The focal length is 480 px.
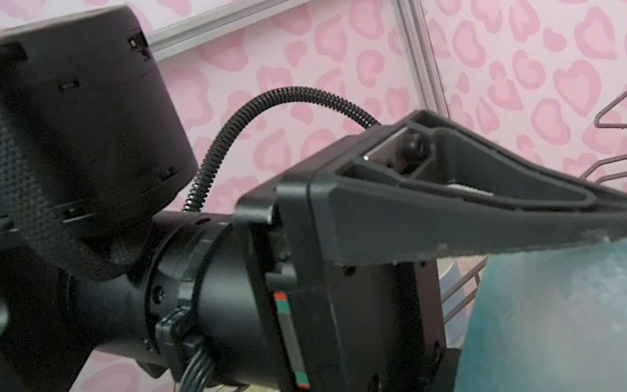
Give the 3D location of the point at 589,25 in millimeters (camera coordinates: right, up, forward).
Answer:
(343, 201, 530)

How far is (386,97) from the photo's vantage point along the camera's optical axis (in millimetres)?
827

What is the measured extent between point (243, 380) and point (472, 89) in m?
0.698

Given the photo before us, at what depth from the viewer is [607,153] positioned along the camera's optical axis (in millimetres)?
584

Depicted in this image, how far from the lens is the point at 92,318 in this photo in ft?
0.654

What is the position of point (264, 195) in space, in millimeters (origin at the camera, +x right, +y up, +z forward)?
(-11, 0, 132)

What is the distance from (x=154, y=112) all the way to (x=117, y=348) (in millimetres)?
81

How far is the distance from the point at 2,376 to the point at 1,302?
0.074ft

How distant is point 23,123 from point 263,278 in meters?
0.081

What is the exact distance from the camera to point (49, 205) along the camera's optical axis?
0.557 ft

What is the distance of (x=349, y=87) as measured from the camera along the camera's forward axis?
79.1cm

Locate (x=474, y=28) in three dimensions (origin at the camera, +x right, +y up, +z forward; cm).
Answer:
(24.8, 24.3, 69.8)

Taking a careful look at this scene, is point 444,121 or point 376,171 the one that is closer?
point 376,171

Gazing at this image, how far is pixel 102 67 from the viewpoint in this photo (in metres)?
0.167

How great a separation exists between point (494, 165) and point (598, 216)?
37 millimetres

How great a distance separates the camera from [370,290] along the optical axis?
14.7 centimetres

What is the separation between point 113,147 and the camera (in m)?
0.172

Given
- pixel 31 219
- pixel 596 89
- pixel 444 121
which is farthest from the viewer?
pixel 596 89

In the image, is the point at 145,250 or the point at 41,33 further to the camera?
the point at 145,250

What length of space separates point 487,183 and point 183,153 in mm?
111

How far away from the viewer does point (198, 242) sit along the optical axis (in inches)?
7.16

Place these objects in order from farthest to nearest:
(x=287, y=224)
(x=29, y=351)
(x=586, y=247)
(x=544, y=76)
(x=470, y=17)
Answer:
(x=470, y=17) → (x=544, y=76) → (x=29, y=351) → (x=287, y=224) → (x=586, y=247)

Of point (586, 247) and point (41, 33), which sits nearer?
point (586, 247)
